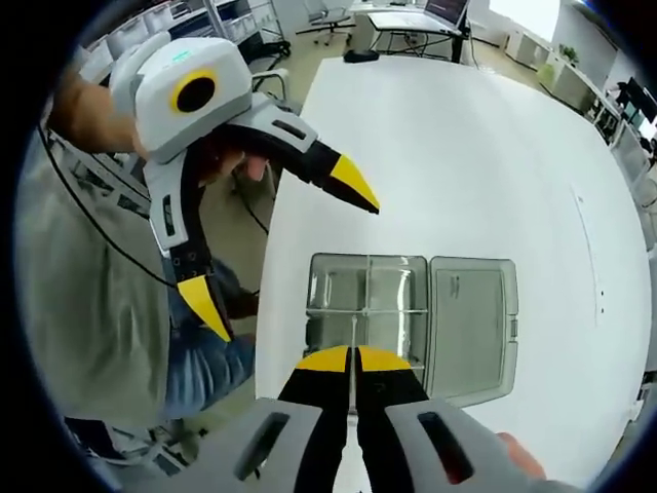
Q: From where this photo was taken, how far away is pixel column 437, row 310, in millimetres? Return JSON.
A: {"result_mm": 210}
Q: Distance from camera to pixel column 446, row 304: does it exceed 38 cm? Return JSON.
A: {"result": false}
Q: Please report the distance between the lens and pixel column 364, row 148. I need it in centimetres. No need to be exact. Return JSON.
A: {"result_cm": 31}
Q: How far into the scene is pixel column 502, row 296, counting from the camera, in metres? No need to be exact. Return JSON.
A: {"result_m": 0.21}
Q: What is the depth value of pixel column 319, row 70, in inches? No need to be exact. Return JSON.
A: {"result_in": 17}
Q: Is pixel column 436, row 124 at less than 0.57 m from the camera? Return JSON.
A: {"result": true}
